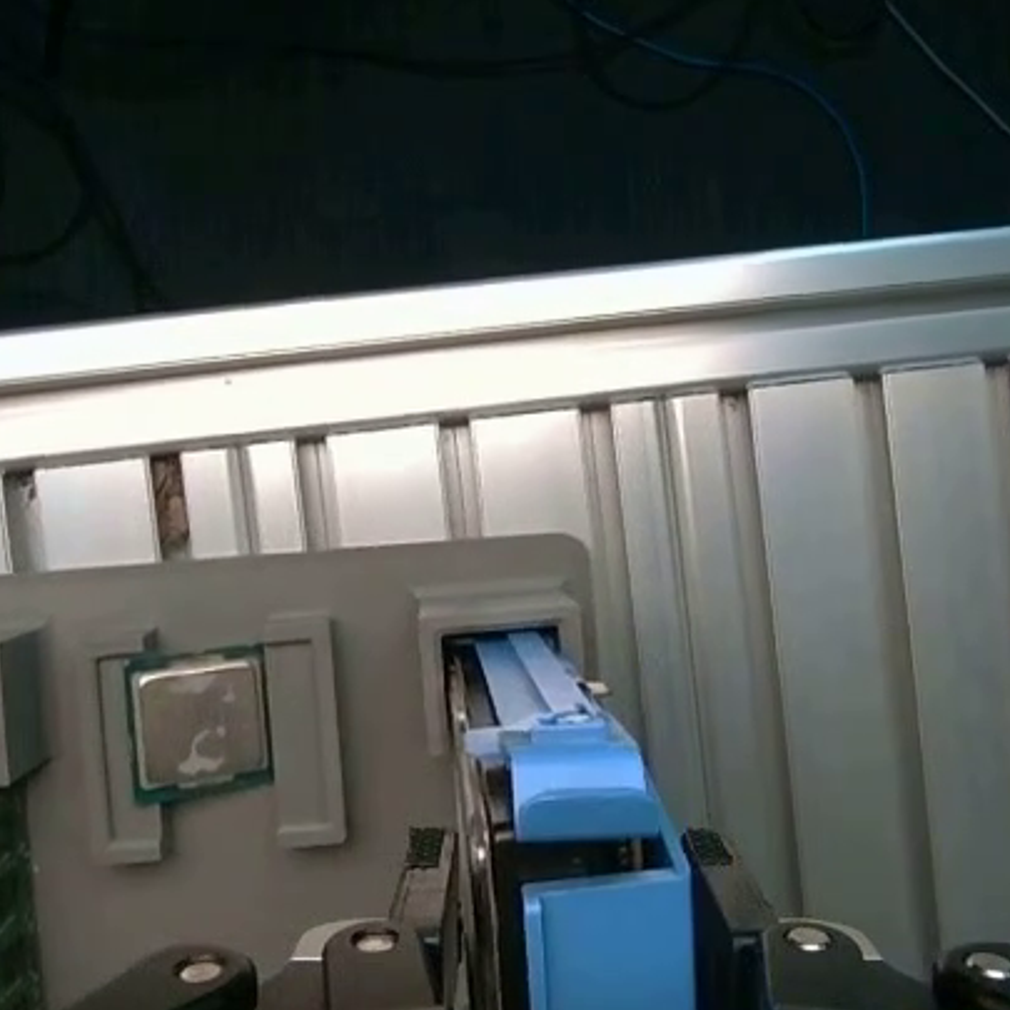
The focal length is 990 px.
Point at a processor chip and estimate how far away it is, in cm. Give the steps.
Pixel: (200, 729)
Edge pixels: (193, 658), (203, 792)
Apparent span = √((203 - 193)² + (792 - 658)²) = 134 px
Actual span ≈ 3.6 cm
Distance from the camera = focal length · actual span / apparent span = 990 · 3.6 / 134 = 26.6 cm
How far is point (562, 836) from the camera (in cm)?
11.7
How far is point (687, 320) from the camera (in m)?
0.28
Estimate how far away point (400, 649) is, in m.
0.27
